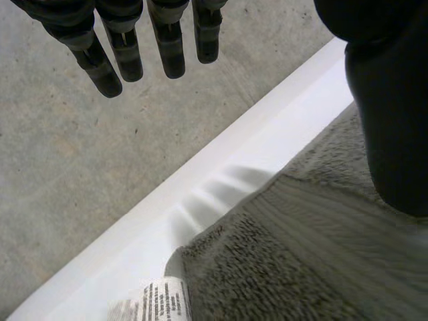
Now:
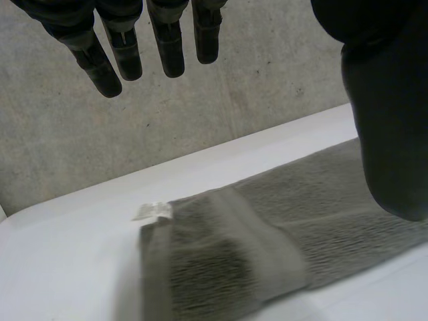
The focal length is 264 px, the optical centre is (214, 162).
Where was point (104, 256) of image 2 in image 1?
out of view
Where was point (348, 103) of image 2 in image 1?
hidden
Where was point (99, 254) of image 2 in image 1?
out of view
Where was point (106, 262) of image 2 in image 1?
out of view
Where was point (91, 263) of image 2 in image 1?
out of view
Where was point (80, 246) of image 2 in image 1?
out of view
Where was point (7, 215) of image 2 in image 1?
out of view
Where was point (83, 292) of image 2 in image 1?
out of view
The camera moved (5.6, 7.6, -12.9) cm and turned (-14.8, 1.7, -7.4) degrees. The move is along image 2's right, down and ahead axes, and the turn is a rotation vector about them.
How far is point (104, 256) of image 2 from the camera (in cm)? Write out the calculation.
Same point in image 1: out of view, so can't triangulate
Depth ≈ 31.5 cm
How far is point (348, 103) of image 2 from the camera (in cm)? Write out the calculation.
Same point in image 1: hidden, so can't triangulate
Depth ≈ 76.0 cm
